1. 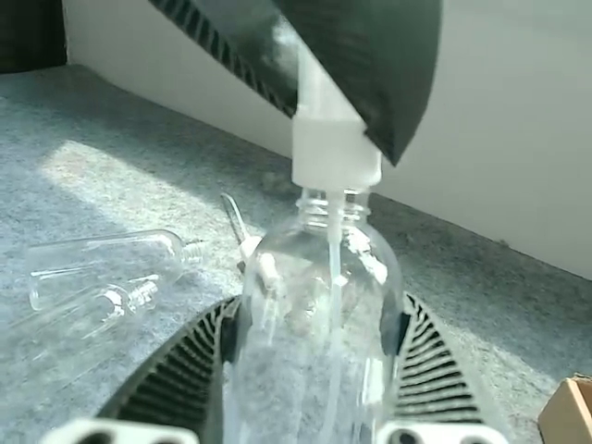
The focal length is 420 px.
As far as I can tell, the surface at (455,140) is 44.0 cm from the camera.
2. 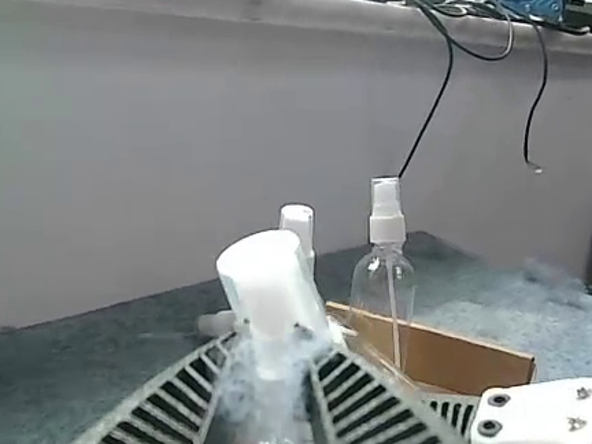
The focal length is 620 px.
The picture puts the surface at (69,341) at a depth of 46.8 cm.
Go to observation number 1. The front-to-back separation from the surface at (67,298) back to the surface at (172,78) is 33.9 cm.
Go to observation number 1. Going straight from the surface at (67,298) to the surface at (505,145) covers 40.1 cm.
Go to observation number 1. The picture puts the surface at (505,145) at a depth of 41.8 cm.
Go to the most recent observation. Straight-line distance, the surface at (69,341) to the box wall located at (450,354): 28.3 cm.
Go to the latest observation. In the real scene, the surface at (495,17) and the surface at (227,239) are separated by 46.4 cm, point to point.
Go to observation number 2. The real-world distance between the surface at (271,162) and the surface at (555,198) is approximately 65.1 cm.
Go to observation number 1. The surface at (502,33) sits 38.7 cm from the camera.
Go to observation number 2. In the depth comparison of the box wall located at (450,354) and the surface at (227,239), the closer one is the box wall located at (450,354).
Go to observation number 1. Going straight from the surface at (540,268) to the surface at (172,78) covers 52.9 cm.
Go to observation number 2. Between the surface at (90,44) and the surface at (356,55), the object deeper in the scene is the surface at (356,55).
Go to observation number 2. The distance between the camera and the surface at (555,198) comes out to 108.1 cm.
